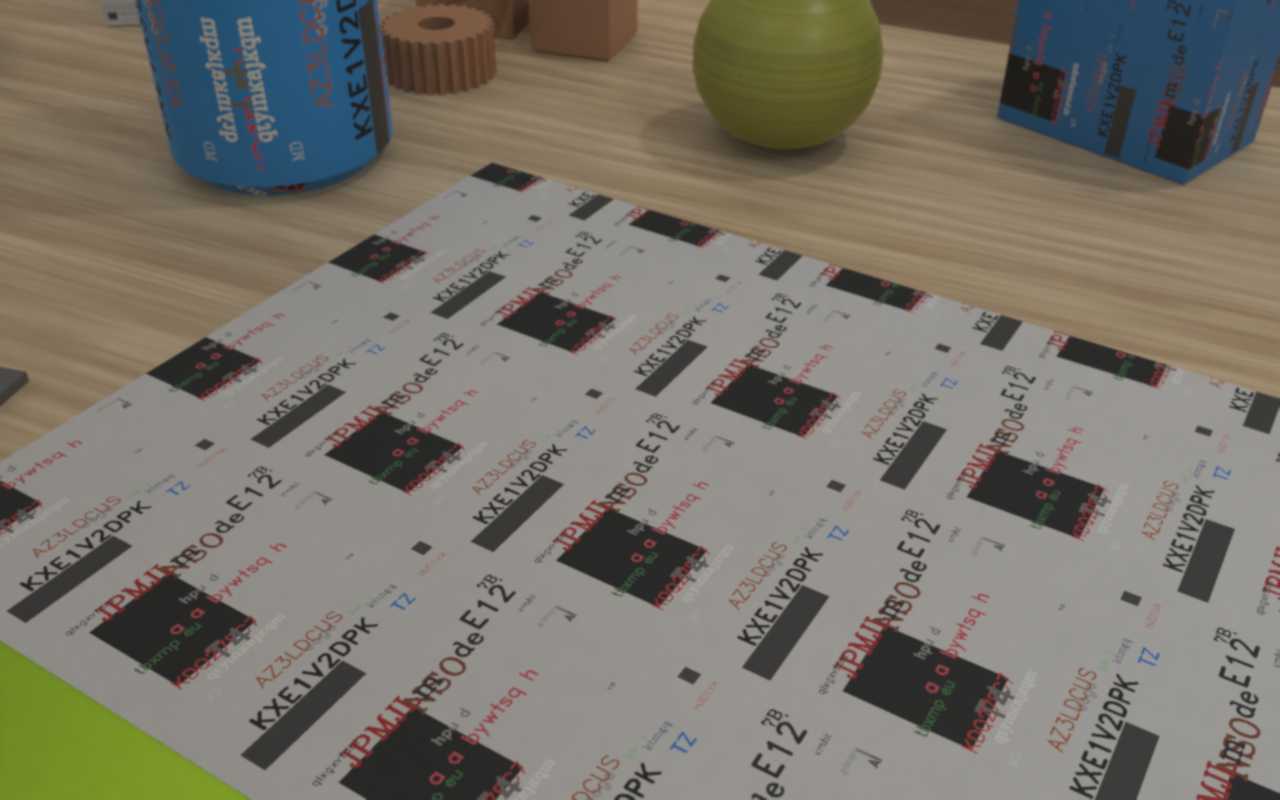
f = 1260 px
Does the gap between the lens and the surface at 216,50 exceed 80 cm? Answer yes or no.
no
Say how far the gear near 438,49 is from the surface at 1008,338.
That's roughly 22.4 cm.
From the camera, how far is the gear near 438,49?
About 43.1 cm from the camera.
